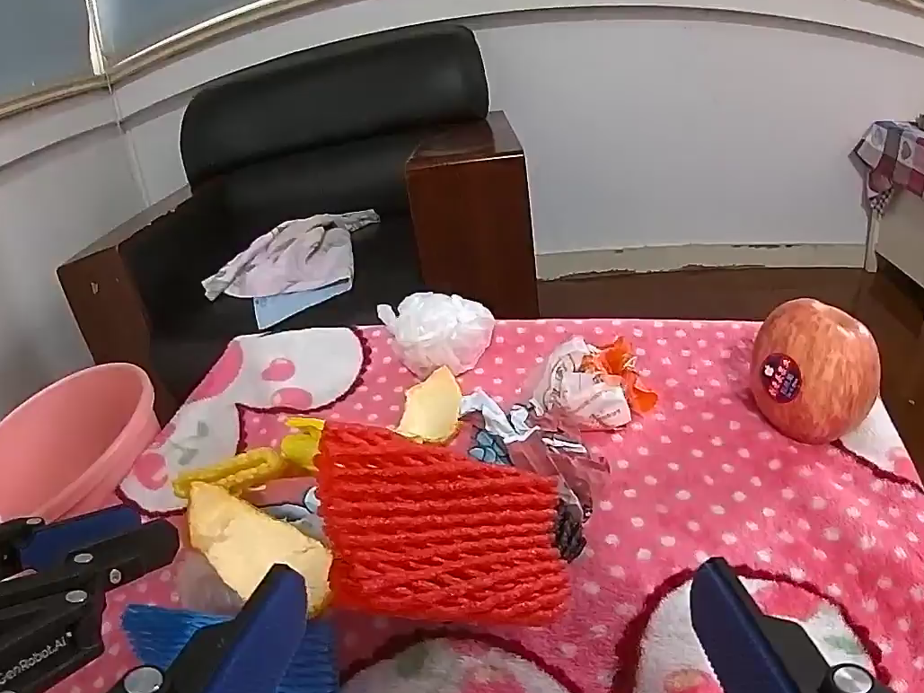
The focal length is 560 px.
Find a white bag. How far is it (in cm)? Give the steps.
Position in the image: (433, 328)
Edge pixels: (395, 347), (491, 314)
Apparent span = sqrt((491 - 395)**2 + (347 - 314)**2) = 102 px
True span ~ 6.9 cm
Depth = focal length * true span / apparent span = 560 * 6.9 / 102 = 37.9 cm
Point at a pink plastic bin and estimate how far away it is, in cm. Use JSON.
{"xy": [58, 454], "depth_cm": 42.1}
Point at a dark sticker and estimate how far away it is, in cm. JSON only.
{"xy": [782, 373], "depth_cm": 27.3}
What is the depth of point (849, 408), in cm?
26.0
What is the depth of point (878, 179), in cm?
132.5
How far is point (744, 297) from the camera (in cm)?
148.2
